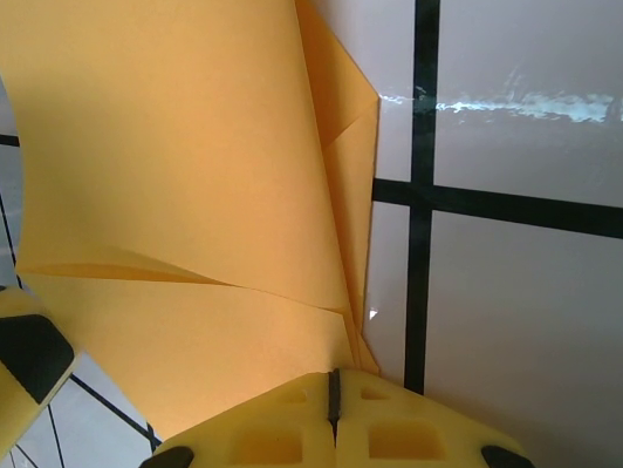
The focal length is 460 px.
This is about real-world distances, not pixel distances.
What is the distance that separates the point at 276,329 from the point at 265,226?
0.075ft

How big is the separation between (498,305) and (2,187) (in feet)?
0.677

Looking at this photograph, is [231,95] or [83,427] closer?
[231,95]

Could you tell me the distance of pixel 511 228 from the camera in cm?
6.6

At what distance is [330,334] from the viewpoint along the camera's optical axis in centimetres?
9.1

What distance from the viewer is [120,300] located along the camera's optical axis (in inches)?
5.08

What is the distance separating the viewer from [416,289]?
7.9 centimetres

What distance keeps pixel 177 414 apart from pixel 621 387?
0.114m

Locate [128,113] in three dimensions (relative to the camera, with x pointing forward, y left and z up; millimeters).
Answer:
(106, 42, 28)

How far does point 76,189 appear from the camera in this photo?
129mm

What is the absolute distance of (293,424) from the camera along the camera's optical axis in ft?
0.232

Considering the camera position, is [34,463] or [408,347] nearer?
[408,347]

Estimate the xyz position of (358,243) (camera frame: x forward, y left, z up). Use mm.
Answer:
(83, -9, -2)

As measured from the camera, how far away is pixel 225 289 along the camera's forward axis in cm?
10.6

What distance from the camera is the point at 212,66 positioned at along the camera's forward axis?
0.087 m

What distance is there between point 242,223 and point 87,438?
172mm

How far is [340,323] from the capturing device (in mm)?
88

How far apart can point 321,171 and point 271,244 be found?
2.0 cm

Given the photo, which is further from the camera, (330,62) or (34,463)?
(34,463)

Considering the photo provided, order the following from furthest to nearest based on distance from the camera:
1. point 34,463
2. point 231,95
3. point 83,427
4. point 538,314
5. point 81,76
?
point 34,463
point 83,427
point 81,76
point 231,95
point 538,314

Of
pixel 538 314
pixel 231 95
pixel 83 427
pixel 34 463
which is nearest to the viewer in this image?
pixel 538 314

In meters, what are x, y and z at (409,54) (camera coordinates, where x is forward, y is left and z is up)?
(0.069, -0.015, 0.027)

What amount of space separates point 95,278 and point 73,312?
0.069ft
